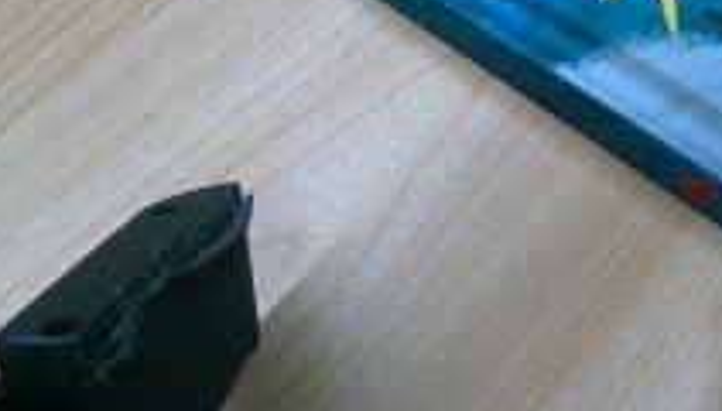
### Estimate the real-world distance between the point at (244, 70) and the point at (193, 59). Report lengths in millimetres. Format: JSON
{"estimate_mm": 9}

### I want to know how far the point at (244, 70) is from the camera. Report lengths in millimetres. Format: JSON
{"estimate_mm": 126}

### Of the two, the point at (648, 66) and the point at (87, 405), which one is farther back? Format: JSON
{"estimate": "point at (648, 66)"}

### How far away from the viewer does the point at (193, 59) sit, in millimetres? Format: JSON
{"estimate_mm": 129}

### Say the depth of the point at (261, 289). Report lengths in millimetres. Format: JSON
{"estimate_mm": 108}

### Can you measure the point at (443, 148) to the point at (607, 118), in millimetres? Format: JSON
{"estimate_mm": 25}

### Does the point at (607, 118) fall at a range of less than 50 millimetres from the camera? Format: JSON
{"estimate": false}

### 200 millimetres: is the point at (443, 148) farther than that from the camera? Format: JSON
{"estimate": false}

